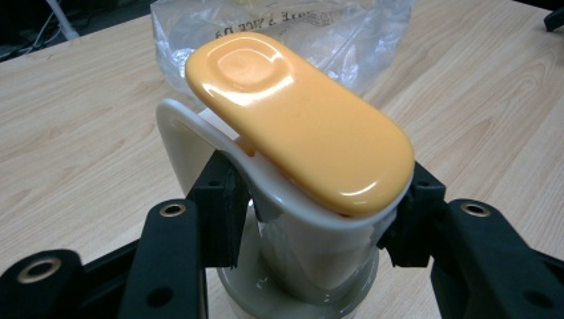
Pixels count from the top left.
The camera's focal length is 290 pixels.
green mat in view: False.
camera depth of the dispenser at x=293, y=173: 7.7 cm.
